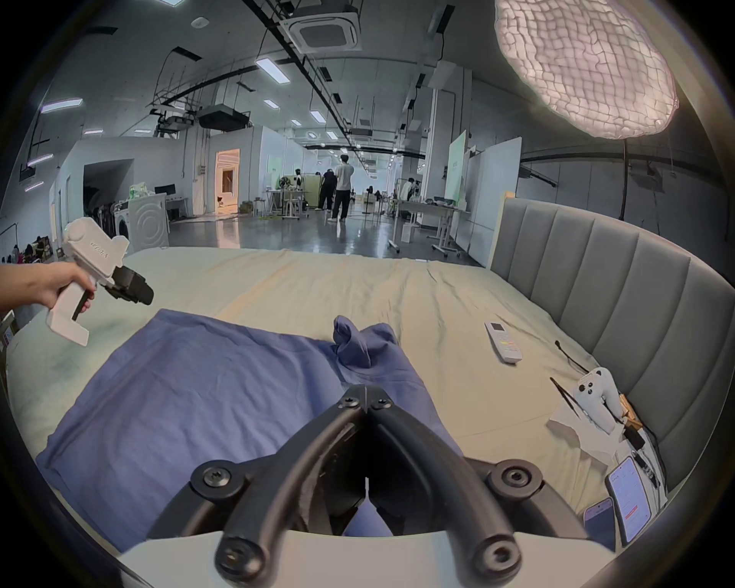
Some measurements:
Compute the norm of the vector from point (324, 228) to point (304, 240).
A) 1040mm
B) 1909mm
A
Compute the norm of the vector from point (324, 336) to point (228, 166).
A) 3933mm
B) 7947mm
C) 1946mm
B
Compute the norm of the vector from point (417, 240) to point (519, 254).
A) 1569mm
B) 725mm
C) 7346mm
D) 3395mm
D
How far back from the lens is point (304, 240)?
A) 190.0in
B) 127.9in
B
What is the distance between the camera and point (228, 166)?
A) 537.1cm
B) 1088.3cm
A
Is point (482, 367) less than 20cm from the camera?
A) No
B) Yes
A
